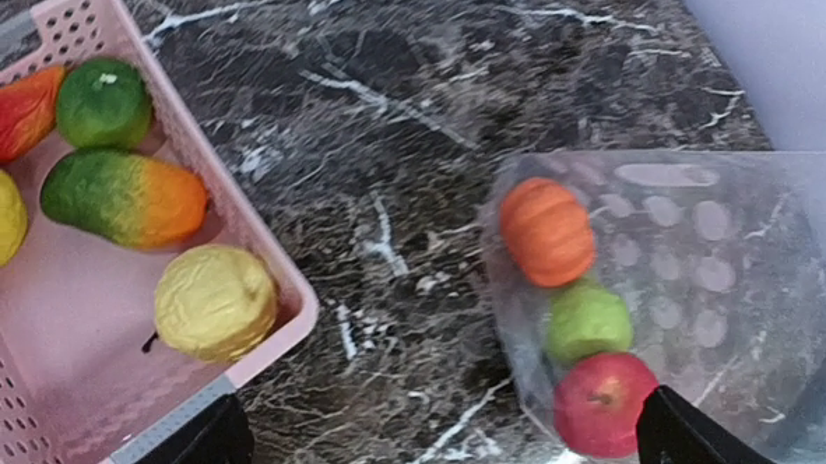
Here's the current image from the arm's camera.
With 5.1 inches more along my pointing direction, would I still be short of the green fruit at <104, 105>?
Yes.

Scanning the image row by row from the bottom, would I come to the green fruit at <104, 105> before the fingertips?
No.

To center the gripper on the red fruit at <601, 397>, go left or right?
right

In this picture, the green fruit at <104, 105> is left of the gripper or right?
left

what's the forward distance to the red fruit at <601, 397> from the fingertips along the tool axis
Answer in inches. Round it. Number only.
5

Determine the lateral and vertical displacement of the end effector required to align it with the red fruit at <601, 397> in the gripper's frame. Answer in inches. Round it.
4 right / 6 down

